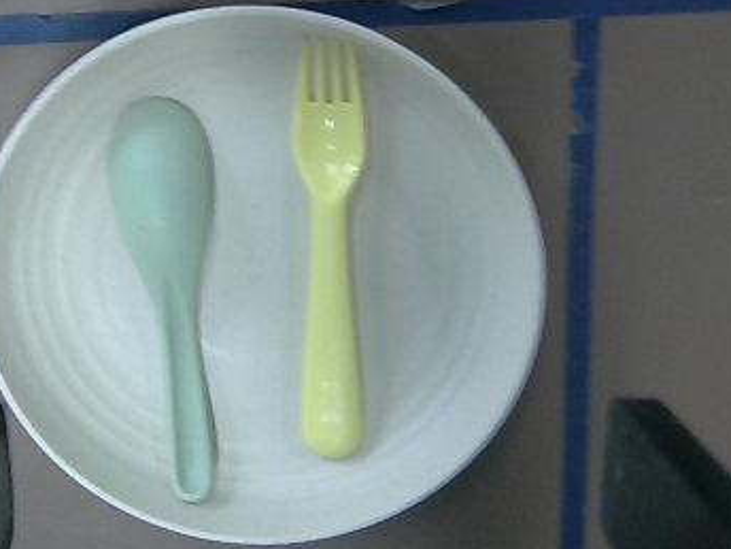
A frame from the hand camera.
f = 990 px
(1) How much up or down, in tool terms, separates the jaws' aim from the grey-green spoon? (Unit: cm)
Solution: Jog 0.7 cm up.
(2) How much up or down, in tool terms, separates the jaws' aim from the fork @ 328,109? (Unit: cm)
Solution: Jog 2.3 cm up.
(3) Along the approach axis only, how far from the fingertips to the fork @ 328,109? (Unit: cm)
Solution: Around 19.8 cm to go.
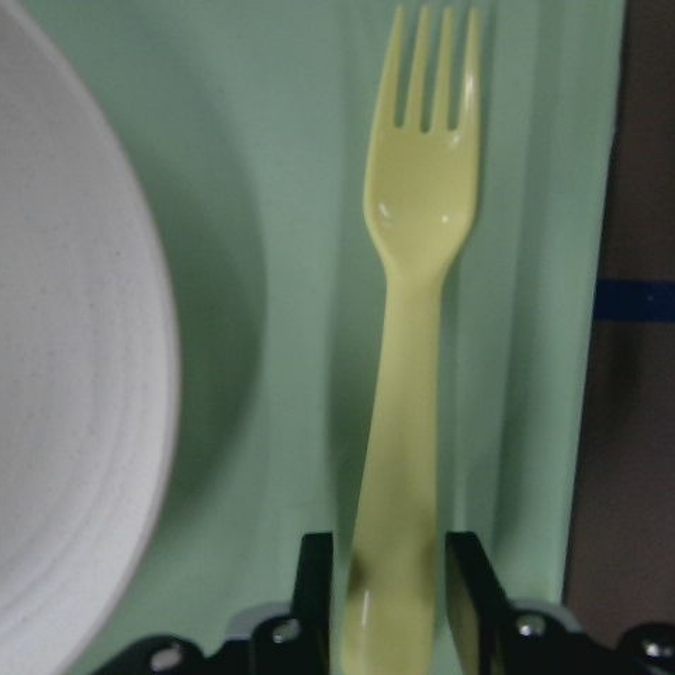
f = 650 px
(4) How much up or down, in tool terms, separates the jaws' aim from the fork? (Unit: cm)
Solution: Jog 10.0 cm up.
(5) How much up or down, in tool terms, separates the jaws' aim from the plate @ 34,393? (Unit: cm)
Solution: Jog 4.5 cm up.
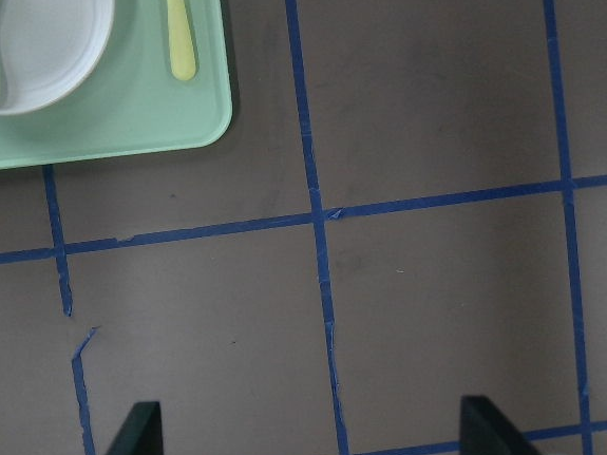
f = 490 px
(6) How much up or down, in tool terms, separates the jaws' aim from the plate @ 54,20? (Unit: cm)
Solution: Jog 22.1 cm up.
